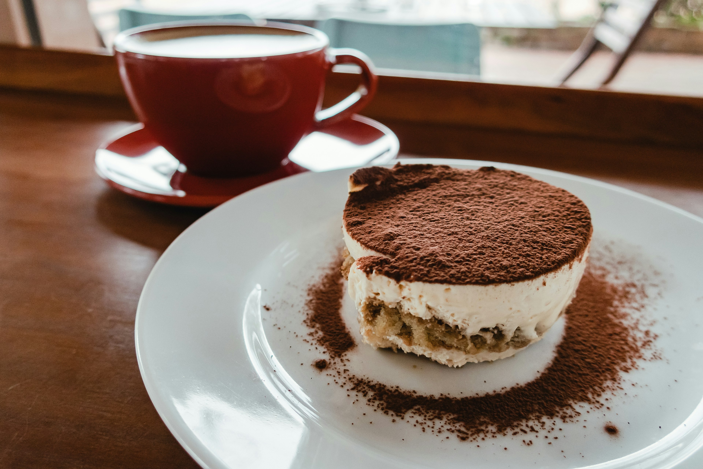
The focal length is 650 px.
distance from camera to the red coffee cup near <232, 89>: 0.280 m
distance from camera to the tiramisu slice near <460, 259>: 0.229 m
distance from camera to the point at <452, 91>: 0.392 m
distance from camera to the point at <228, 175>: 0.314 m
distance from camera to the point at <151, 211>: 0.297 m
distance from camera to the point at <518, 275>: 0.224 m
